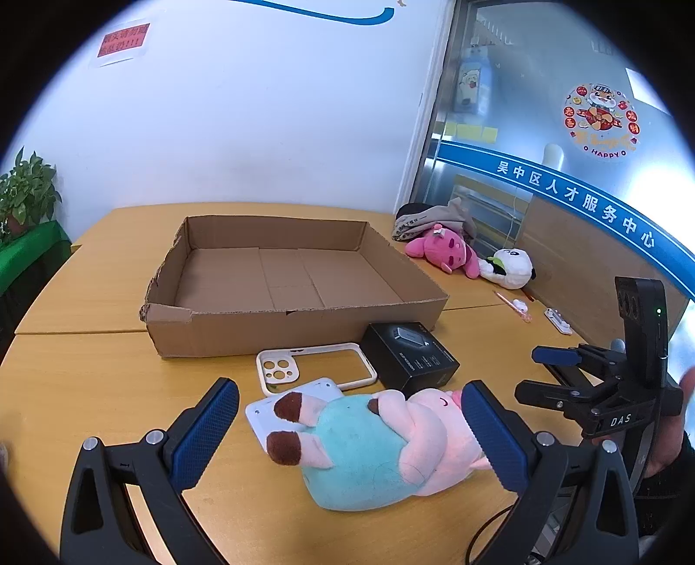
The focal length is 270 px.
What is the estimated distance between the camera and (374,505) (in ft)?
0.519

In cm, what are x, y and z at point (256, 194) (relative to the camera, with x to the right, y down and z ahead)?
(-37.8, -43.7, 98.4)

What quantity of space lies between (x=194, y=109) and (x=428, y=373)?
3.631ft

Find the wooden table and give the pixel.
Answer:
(87, 391)

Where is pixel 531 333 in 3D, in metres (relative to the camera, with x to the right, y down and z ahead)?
(0.448, 0.078, 0.546)

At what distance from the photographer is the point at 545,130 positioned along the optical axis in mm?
614

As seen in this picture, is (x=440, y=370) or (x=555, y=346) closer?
(x=440, y=370)

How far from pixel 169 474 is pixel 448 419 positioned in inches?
7.93

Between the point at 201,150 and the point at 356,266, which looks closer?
the point at 356,266

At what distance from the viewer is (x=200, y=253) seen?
517mm

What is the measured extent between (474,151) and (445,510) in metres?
1.208

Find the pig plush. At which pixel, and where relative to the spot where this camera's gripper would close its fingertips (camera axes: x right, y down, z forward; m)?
[369,448], offset (0.015, 0.068, 0.037)

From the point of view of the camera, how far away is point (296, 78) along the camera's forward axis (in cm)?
75.2

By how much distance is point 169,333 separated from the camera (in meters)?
0.257

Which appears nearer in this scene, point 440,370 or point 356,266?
point 440,370

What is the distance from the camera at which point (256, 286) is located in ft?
1.512

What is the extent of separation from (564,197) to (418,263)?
575mm

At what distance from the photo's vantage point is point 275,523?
0.166 metres

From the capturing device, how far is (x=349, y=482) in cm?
15.4
